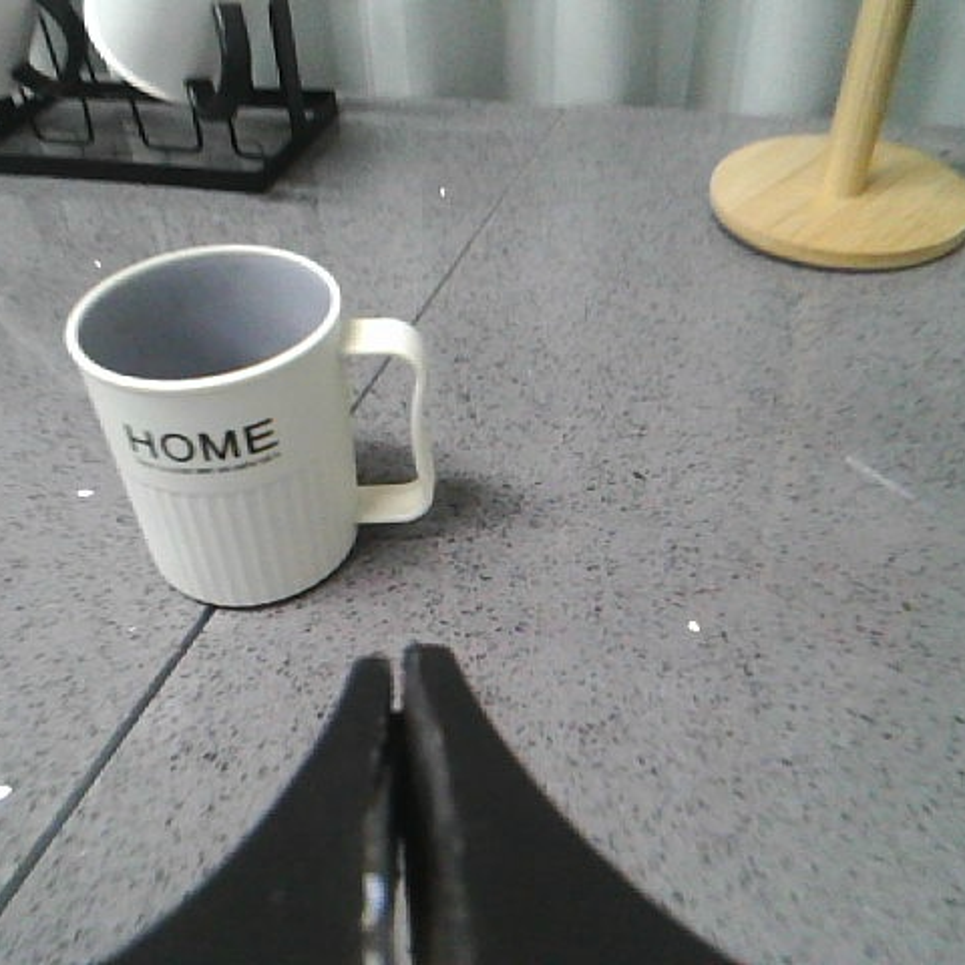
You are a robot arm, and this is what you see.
1. would the cup at <208, 350> be more than 20 centimetres across
(yes/no)
No
